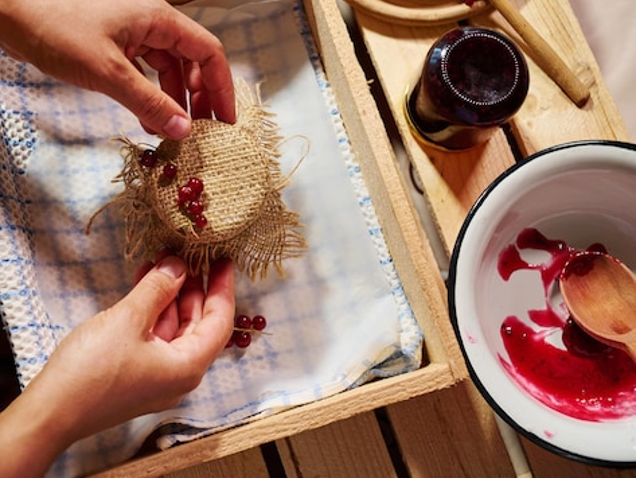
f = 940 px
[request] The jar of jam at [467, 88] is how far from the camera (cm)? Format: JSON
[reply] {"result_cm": 69.1}
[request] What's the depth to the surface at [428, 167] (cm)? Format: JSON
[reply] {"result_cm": 75.2}
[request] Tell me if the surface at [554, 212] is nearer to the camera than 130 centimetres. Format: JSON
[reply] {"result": true}
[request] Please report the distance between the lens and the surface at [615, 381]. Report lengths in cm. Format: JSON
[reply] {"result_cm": 67.6}
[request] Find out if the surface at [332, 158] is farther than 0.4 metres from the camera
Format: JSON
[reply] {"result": true}
